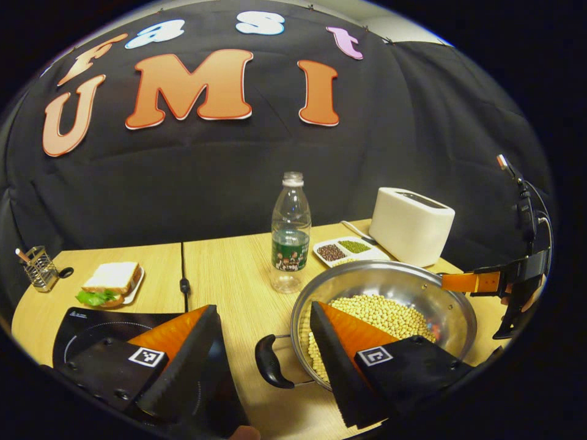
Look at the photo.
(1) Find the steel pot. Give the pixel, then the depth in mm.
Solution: column 388, row 280, 302 millimeters
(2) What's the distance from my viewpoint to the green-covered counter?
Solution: Not found
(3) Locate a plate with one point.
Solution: column 132, row 294
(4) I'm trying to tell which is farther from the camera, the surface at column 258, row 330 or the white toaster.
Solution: The white toaster
